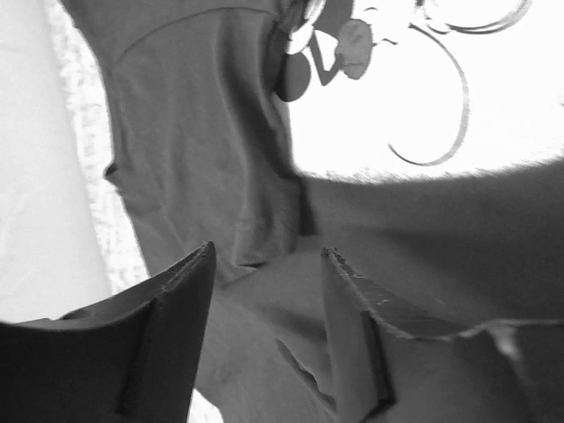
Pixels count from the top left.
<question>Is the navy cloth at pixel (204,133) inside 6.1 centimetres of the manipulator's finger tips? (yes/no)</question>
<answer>No</answer>
